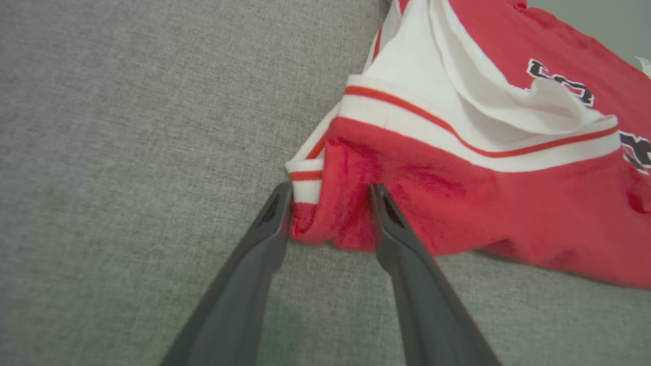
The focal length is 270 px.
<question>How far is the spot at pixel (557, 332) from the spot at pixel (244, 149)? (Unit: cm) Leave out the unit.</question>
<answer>16.4</answer>
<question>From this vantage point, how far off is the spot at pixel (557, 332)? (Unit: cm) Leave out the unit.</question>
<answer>11.8</answer>
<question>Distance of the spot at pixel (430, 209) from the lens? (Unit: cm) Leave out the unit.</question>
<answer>11.0</answer>
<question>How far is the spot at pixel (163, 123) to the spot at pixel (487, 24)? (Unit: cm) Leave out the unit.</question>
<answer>23.3</answer>
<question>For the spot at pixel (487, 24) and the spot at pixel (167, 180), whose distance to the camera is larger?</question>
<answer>spot at pixel (487, 24)</answer>
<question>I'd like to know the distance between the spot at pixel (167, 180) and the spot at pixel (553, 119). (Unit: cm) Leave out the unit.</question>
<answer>18.5</answer>
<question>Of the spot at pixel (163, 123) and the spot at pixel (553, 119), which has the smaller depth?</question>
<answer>spot at pixel (163, 123)</answer>
